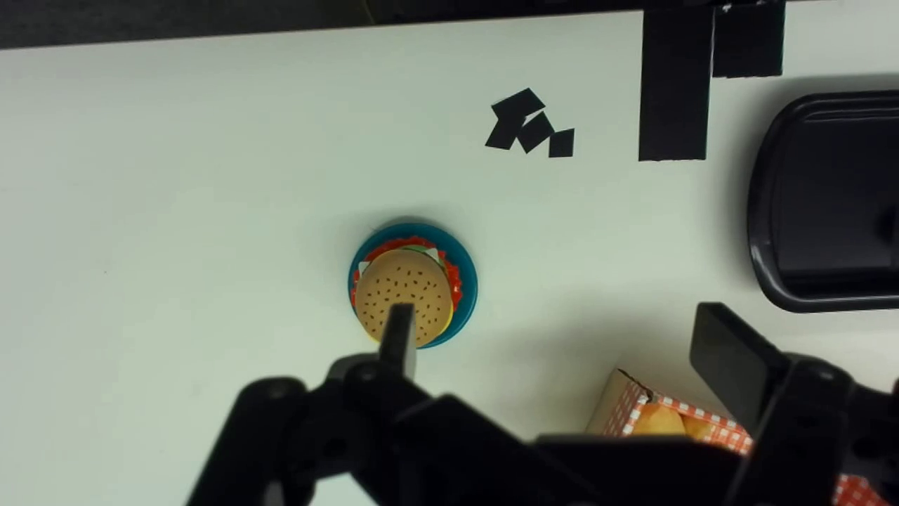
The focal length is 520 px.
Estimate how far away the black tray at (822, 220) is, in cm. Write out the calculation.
Actual size ~ 15.5 cm
Edge pixels: (823, 94), (823, 310)
Apparent size = 310 - 94 = 216 px
Distance from the camera = focal length * actual size / apparent size = 520 * 15.5 / 216 = 37.3 cm
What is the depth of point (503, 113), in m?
0.39
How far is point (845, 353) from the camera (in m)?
0.42
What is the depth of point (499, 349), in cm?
42.2
